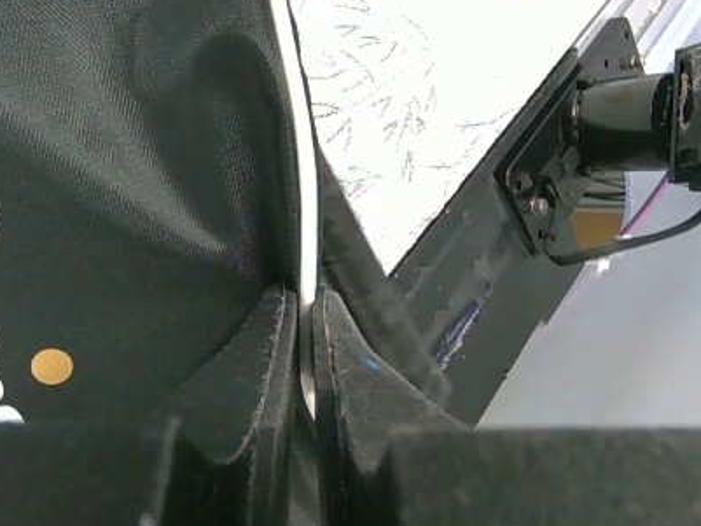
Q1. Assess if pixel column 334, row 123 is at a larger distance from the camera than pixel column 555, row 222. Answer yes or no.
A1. no

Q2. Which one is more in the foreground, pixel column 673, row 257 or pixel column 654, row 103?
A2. pixel column 654, row 103

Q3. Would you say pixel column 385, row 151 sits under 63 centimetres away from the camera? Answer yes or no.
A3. yes

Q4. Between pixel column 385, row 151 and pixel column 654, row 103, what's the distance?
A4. 19 centimetres

